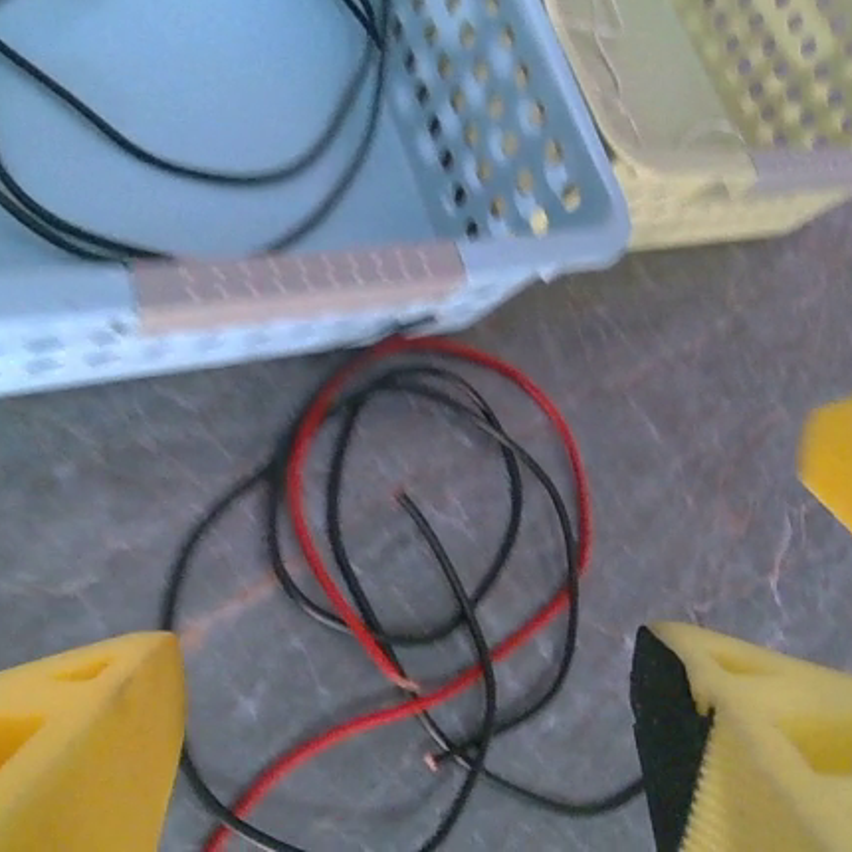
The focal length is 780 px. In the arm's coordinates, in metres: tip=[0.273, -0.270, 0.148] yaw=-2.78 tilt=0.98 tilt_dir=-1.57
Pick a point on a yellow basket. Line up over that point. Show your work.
Yellow basket: at (751, 90)
Going straight down, the gripper lands at: (169, 706)
Error right in the image: about 0.255 m
Error up in the image: about 0.299 m
Image right, in the arm's axes = (cos(yaw), sin(yaw)) = (cos(-2.78), sin(-2.78)) = (-0.935, -0.354)
Image up, in the arm's axes = (-sin(yaw), cos(yaw)) = (0.354, -0.935)
Move = error right * image right + error up * image up = 0.255 * (-0.935, -0.354) + 0.299 * (0.354, -0.935) = (-0.133, -0.370) m
New position = tip + move = (0.273, -0.270) + (-0.133, -0.370) = (0.140, -0.640) m
Distance to move = sqrt((-0.133)^2 + (-0.370)^2) = 0.393 m
Lined up to begin with (within 0.02 m)? 0.393 >= 0.02, so no
